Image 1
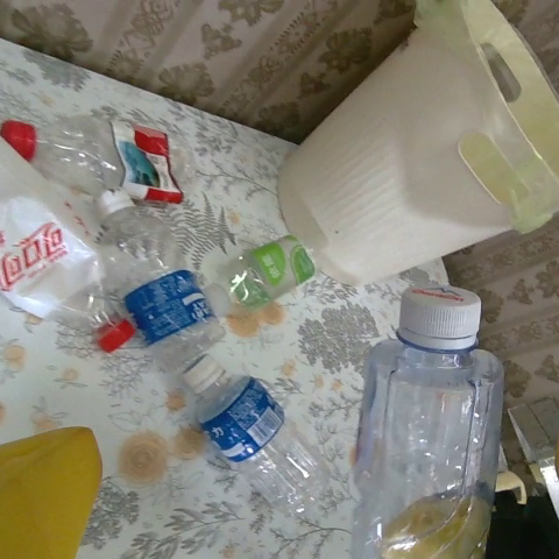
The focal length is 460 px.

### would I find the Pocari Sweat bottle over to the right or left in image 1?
Left.

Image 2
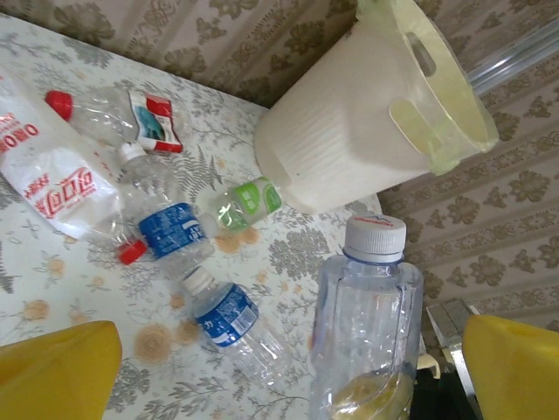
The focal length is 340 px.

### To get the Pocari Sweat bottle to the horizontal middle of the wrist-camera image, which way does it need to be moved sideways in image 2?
Right.

